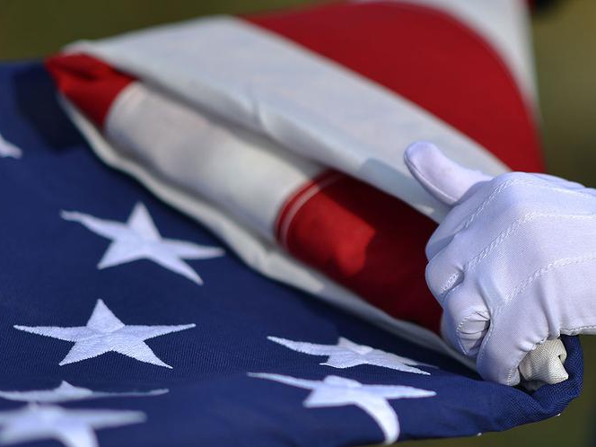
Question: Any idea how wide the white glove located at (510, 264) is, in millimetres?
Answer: Best guess: 83 mm.

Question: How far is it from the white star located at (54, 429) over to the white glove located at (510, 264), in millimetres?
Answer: Just about 241 mm.

